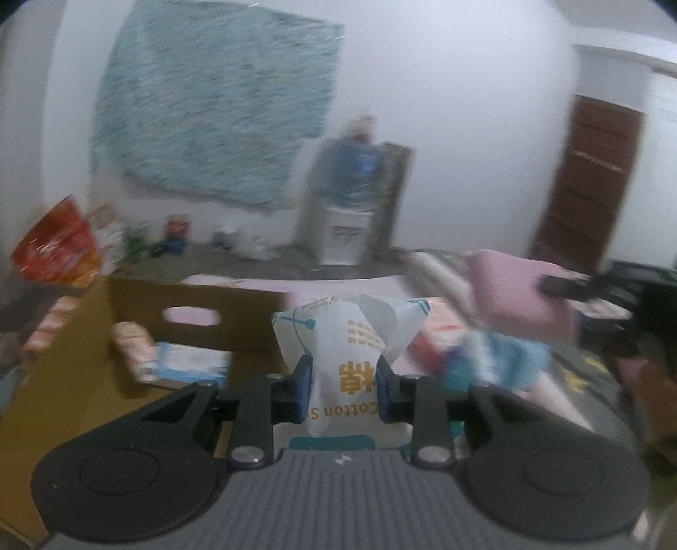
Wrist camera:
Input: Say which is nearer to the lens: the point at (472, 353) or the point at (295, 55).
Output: the point at (472, 353)
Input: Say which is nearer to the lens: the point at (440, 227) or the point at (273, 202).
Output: the point at (273, 202)
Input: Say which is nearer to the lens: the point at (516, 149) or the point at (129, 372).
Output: the point at (129, 372)
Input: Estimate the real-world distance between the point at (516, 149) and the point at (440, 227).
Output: about 3.2ft
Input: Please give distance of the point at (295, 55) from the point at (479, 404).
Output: about 6.0ft
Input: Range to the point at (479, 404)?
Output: about 0.3ft
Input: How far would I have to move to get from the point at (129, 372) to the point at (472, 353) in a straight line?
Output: about 1.6ft
